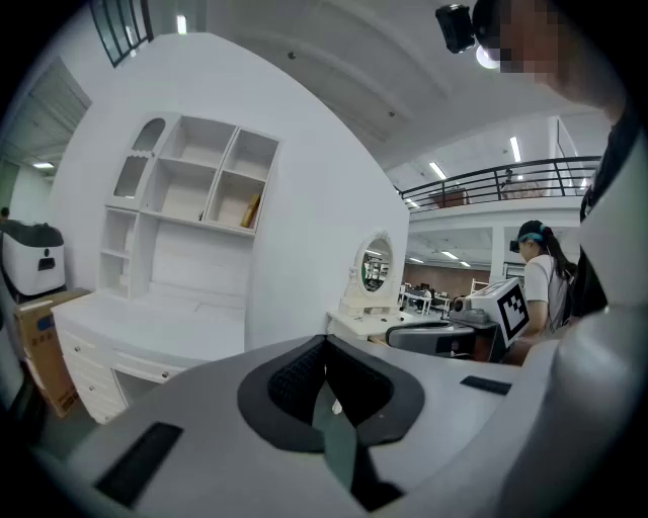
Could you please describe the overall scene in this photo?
This is a fisheye view of a large, bright indoor space with white walls, an upper level with a railing, and furniture including a white desk with shelves and a dressing table with a mirror. A person in a cap stands on the right near a device bearing a black-and-white square marker, and part of another person is visible closer to the camera. Dark gripper parts are in the foreground.

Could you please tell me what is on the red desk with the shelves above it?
The desk is white, not red, and its top looks mostly empty.

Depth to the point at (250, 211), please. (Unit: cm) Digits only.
85.7

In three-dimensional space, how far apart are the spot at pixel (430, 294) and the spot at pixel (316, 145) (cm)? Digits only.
701.6

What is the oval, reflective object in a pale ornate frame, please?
A mirror.

